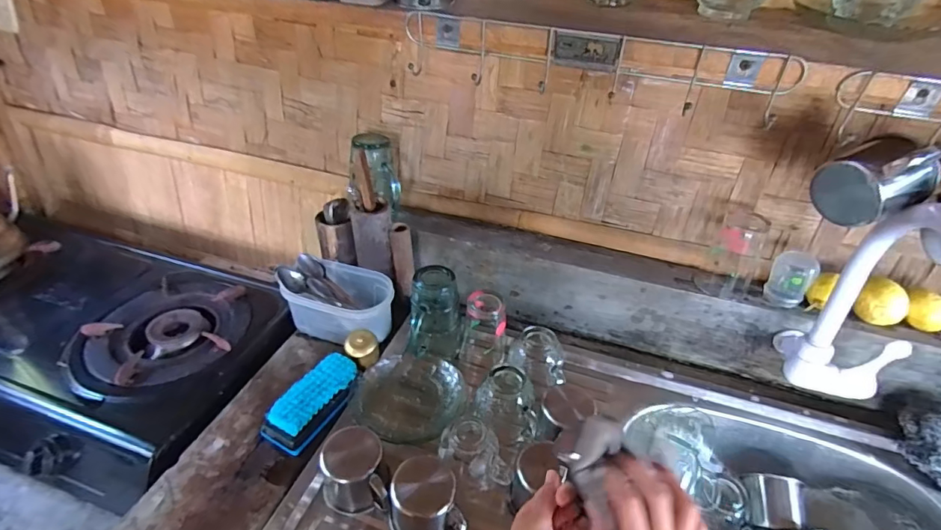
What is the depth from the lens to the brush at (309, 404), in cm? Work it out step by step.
Opposite edges: (351, 359), (271, 444)
Physical size parallel to the image plane ≈ 14.8 cm
Size in the image = √((351 - 271)² + (444 - 359)²) = 117 px
Focal length ≈ 460 px
Depth = focal length × physical size / size in the image = 460 × 14.8 / 117 = 58.2 cm
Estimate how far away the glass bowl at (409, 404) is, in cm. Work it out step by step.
Opposite edges: (353, 398), (467, 398)
Physical size parallel to the image plane ≈ 14.8 cm
Size in the image = 467 - 353 = 114 px
Depth = focal length × physical size / size in the image = 460 × 14.8 / 114 = 59.7 cm
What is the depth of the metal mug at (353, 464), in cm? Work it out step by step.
Opposite edges: (353, 425), (353, 515)
Physical size parallel to the image plane ≈ 9.7 cm
Size in the image = 515 - 425 = 90 px
Depth = focal length × physical size / size in the image = 460 × 9.7 / 90 = 49.6 cm
